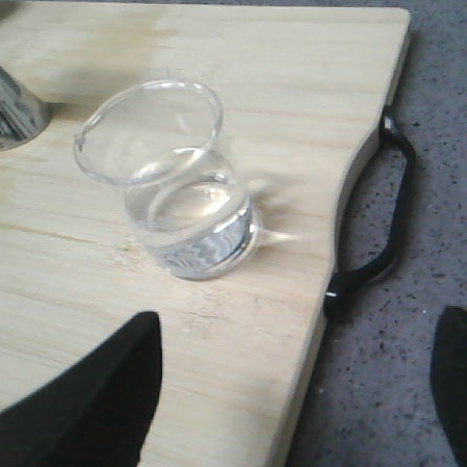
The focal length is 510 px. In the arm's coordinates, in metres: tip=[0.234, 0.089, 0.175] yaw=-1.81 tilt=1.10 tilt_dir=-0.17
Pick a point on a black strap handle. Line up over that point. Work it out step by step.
Black strap handle: at (345, 282)
Spot straight below the gripper: (335, 436)
Offset right in the image ≈ 0.009 m
Offset up in the image ≈ 0.048 m
Image right, in the arm's axes = (cos(yaw), sin(yaw)) = (cos(-1.81), sin(-1.81)) = (-0.237, -0.972)
Image up, in the arm's axes = (-sin(yaw), cos(yaw)) = (0.972, -0.237)
Move = offset right * image right + offset up * image up = 0.009 * (-0.237, -0.972) + 0.048 * (0.972, -0.237) = (0.045, -0.020) m
Target = tip + move = (0.234, 0.089) + (0.045, -0.020) = (0.279, 0.069) m
Length of the move = sqrt(0.045^2 + (-0.020)^2) = 0.049 m
Already lined up (within 0.02 m)? 0.049 >= 0.02, so no
